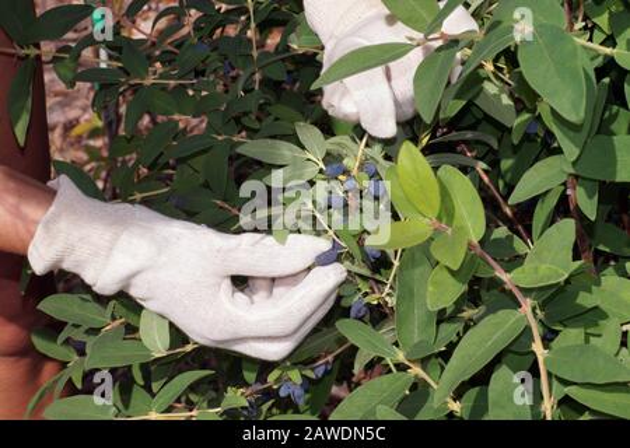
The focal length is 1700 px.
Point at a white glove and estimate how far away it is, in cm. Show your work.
Position in the image: (191, 272)
Opposite edges: (39, 227), (325, 311)
Size in pixels = √((325 − 39)² + (311 − 227)²) = 298 px
Real size ≈ 19.8 cm
Depth = focal length × real size ÷ size in pixels = 1700 × 19.8 ÷ 298 = 113.0 cm
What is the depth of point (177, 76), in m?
1.29
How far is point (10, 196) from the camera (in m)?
1.16
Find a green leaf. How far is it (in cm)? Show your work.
Position in the image: (363, 62)
Opposite edges: (311, 87), (412, 44)
Size in pixels = √((412 − 311)² + (87 − 44)²) = 110 px
Real size ≈ 6.3 cm
Depth = focal length × real size ÷ size in pixels = 1700 × 6.3 ÷ 110 = 97.4 cm
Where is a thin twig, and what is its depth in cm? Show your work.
Position in the image: (497, 196)
Opposite edges: (459, 143), (531, 247)
Size in pixels = √((531 − 459)² + (247 − 143)²) = 126 px
Real size ≈ 8.9 cm
Depth = focal length × real size ÷ size in pixels = 1700 × 8.9 ÷ 126 = 120.1 cm
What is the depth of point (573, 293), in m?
1.00
